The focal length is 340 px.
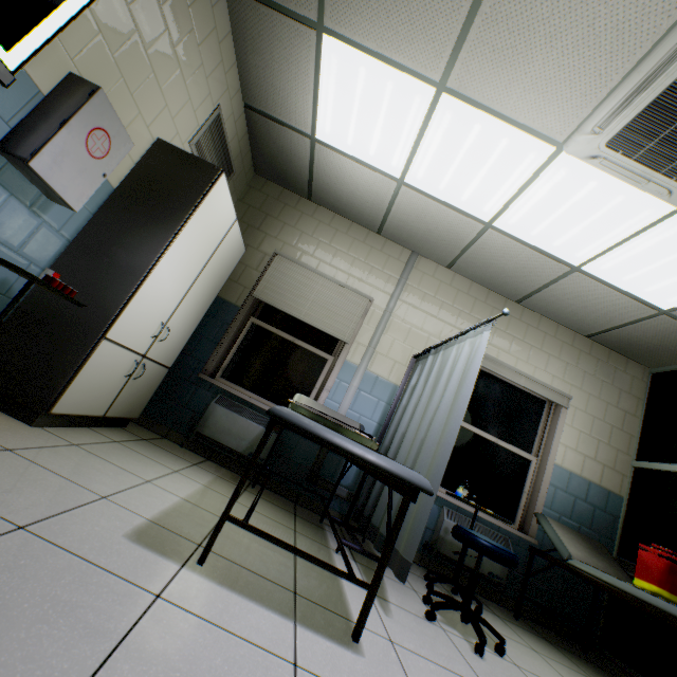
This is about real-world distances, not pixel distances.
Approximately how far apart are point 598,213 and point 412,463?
2581 millimetres

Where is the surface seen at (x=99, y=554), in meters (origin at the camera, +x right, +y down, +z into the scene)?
(-0.82, 0.75, 1.17)

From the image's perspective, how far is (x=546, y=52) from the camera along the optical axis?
6.79 feet

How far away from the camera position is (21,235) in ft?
6.57

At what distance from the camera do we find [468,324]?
4.26 m

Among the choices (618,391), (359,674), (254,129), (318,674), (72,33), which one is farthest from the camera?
(618,391)

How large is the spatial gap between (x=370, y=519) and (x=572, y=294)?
3.27 m

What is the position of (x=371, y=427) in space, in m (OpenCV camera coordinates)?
(0.37, 1.00, 3.79)

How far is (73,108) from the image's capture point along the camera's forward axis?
70.2 inches

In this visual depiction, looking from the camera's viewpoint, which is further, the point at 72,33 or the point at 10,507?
the point at 72,33

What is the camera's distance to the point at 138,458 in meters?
2.40

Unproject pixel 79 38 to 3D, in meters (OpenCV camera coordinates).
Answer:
(-1.38, -1.60, 1.81)

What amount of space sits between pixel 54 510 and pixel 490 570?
380 cm

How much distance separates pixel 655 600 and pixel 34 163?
4539 mm

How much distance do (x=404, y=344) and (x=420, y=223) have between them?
1409 millimetres

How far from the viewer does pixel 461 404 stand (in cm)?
216

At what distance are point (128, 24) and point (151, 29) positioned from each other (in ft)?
0.64

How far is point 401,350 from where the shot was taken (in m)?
4.07

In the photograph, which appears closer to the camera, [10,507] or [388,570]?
[10,507]

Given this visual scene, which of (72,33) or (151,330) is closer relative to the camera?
(72,33)

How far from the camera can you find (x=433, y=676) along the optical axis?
1.45 meters

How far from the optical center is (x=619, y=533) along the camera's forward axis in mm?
3805

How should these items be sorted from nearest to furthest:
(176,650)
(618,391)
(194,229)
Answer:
(176,650) < (194,229) < (618,391)
